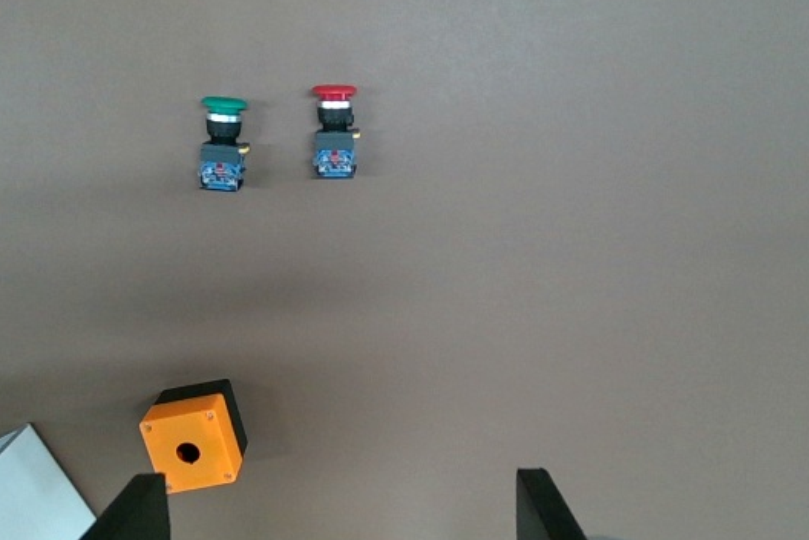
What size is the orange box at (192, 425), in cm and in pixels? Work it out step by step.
True size: about 9.6 cm
Edge pixels: (185, 387), (203, 487)
Apparent size = sqrt((203 - 185)^2 + (487 - 387)^2) = 102 px
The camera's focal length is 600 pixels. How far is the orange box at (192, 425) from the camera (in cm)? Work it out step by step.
Depth = focal length * true size / apparent size = 600 * 9.6 / 102 = 56.5 cm
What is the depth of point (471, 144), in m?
0.54
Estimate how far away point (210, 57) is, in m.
0.51
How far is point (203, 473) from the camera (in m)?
0.55
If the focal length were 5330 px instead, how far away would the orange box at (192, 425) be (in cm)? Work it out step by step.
Depth = focal length * true size / apparent size = 5330 * 9.6 / 102 = 501.6 cm
